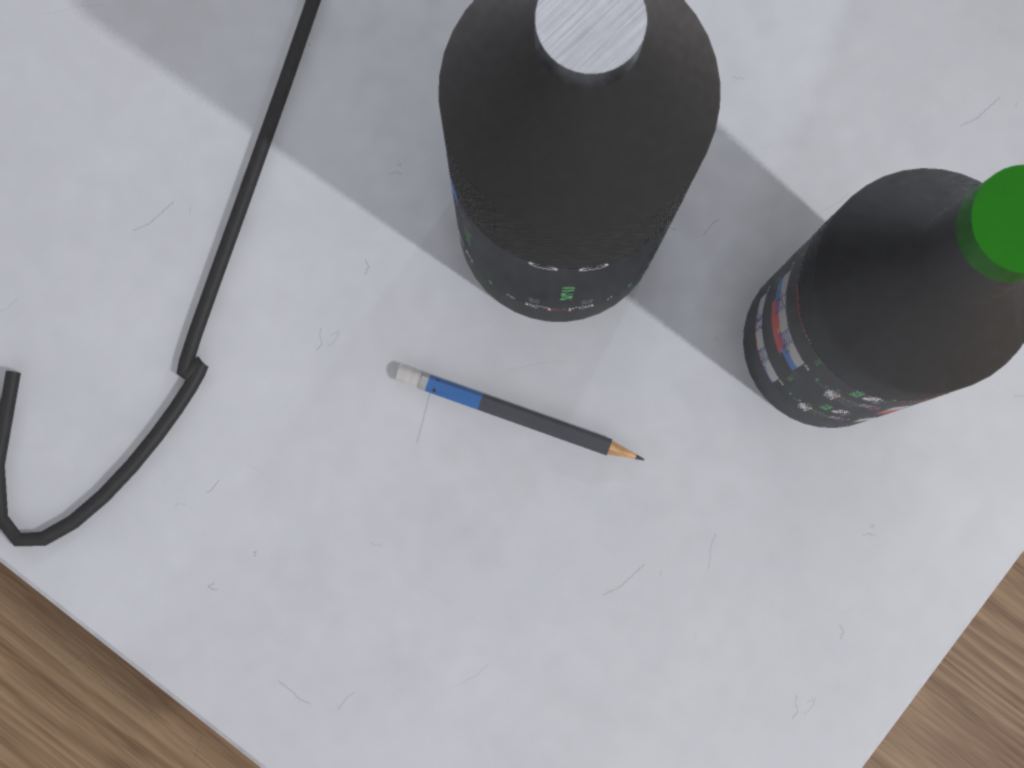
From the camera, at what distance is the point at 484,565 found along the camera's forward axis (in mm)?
782

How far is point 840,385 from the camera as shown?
0.650 meters

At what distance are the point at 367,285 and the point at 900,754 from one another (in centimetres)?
75.1

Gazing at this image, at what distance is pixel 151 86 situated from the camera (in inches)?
31.50

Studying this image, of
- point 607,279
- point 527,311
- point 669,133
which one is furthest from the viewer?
point 527,311

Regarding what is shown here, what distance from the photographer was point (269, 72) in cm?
80.1

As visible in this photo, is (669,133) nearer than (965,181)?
Yes

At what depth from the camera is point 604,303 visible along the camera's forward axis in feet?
2.493

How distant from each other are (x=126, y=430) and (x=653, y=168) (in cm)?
33.2

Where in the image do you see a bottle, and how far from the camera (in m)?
(894, 299), 0.569 m

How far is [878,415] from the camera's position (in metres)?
0.715

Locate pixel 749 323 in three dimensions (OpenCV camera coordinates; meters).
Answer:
(0.101, -0.026, 0.773)

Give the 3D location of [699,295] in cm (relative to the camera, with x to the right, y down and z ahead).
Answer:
(8.2, -3.9, 79.3)

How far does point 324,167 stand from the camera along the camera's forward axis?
31.39 inches

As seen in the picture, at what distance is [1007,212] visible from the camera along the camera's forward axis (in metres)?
0.491

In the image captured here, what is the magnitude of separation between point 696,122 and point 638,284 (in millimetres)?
245

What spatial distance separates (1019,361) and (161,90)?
0.395 meters

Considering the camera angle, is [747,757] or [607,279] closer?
[607,279]
